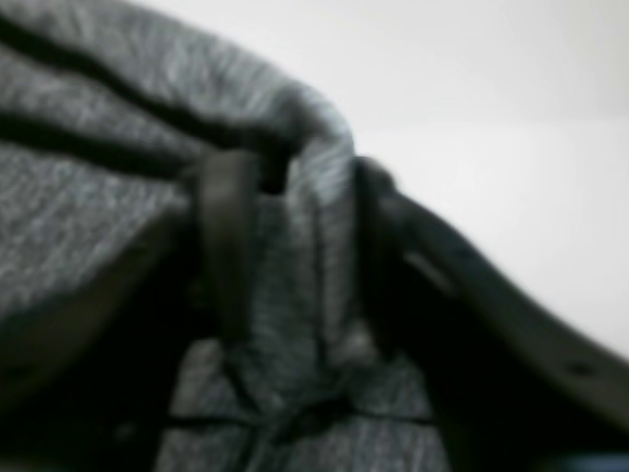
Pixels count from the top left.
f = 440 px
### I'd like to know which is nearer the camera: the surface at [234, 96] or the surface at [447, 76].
The surface at [234, 96].

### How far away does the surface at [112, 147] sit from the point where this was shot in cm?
13.0 cm.

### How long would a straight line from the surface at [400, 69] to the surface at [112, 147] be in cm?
10.2 cm.

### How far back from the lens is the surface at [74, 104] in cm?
13.2 cm.

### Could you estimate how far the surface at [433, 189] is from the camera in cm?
14.5 cm.

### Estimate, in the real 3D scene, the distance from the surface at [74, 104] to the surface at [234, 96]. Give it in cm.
5.1 cm.

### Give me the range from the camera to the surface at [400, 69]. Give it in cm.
15.6 cm.

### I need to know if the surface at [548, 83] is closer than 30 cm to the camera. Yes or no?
Yes.

